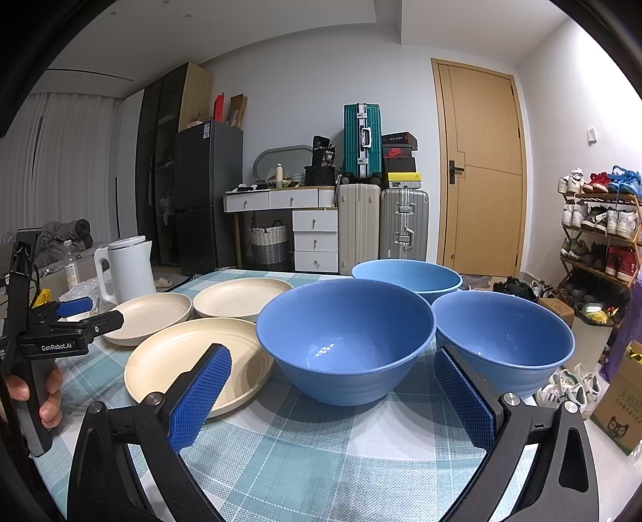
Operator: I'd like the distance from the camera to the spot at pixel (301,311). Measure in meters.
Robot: 0.309 m
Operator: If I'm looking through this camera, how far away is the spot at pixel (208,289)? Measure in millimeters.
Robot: 505 mm
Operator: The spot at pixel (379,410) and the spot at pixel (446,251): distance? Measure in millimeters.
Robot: 2411 mm
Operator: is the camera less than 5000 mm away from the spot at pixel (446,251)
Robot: yes
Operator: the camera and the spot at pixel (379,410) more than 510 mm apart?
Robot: no
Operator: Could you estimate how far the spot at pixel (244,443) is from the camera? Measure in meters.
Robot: 0.187 m
